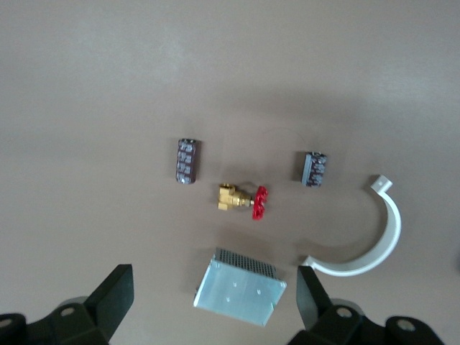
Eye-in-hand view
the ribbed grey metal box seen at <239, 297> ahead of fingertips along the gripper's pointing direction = 11.0 inches.
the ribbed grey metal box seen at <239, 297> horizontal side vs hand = Right.
